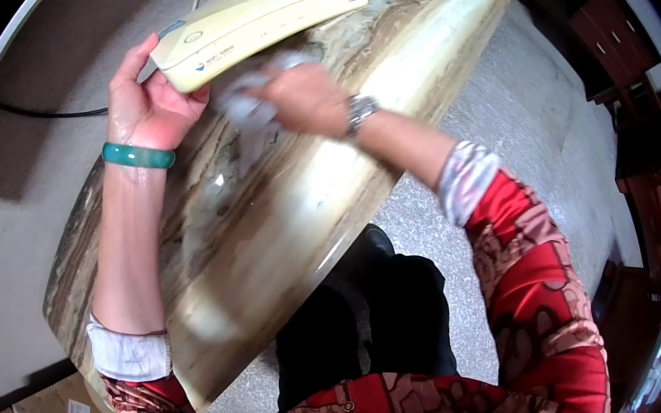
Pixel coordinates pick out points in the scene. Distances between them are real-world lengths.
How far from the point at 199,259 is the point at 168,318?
0.325 feet

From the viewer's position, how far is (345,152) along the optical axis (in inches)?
12.35

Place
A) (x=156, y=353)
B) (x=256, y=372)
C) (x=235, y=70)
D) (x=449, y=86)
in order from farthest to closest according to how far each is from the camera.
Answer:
(x=256, y=372) → (x=449, y=86) → (x=235, y=70) → (x=156, y=353)

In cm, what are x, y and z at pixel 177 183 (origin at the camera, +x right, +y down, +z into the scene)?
(-19.8, -3.2, 29.8)

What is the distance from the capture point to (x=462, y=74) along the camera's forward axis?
0.34 metres

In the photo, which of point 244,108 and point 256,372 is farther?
point 256,372

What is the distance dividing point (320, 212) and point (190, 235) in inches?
6.60

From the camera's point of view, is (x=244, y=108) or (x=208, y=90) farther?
(x=244, y=108)

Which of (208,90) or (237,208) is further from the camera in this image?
(237,208)

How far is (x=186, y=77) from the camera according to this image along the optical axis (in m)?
0.14

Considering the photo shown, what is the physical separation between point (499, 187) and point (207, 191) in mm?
321

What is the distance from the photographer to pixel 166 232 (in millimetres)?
291

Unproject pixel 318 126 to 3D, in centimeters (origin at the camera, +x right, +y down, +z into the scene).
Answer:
(-1.2, -8.5, 26.8)

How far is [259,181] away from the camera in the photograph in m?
0.31

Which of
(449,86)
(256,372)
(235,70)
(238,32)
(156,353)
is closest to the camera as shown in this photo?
(238,32)

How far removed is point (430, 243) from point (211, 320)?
0.65 m

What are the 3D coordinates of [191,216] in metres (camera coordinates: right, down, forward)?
(-0.175, 0.012, 0.297)

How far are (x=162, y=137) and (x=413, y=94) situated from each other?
30.9 cm

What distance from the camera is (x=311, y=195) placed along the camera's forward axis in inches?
12.16

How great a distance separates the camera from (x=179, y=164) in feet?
0.98

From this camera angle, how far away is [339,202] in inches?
12.12

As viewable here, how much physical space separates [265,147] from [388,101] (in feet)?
0.56

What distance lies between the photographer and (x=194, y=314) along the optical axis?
282mm
